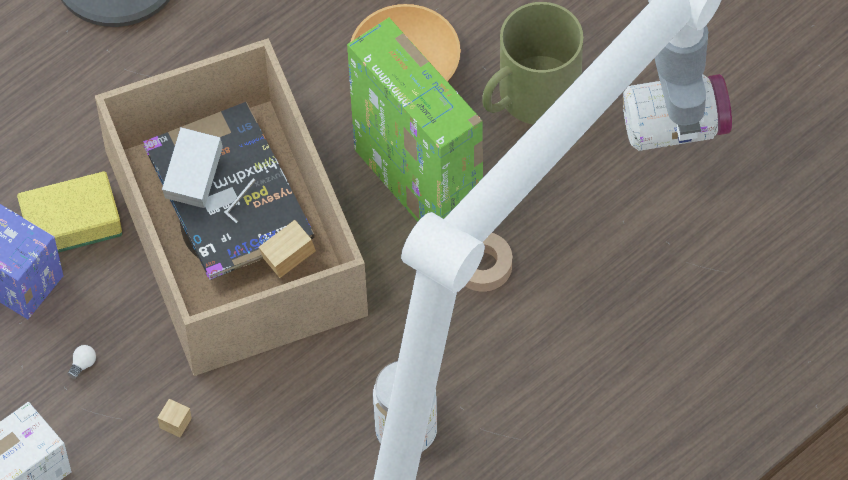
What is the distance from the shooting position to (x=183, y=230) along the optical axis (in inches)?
146.62

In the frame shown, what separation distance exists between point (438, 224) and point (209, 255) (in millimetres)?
585

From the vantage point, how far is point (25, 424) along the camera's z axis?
11.720 feet

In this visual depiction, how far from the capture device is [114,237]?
147.95 inches

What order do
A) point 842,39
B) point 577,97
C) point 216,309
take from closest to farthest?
point 577,97, point 216,309, point 842,39

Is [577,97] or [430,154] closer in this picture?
[577,97]

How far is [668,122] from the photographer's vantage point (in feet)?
11.77

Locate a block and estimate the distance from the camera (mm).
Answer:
[287, 248], 3650 mm

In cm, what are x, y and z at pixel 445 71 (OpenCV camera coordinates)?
(2.4, -18.9, 384.0)

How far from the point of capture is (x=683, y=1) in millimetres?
3385

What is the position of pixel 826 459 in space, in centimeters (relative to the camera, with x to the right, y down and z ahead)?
(54.5, 29.7, 463.6)

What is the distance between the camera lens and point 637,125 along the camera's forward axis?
3585mm

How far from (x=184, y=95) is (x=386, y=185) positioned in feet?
0.80

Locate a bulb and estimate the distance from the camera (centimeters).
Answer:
[81,360], 366.5 centimeters

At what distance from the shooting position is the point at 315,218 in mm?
3764

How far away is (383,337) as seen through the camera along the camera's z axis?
12.125ft

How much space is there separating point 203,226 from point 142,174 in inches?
5.52

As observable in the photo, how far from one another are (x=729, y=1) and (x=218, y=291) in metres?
0.68

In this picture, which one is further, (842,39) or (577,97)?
(842,39)
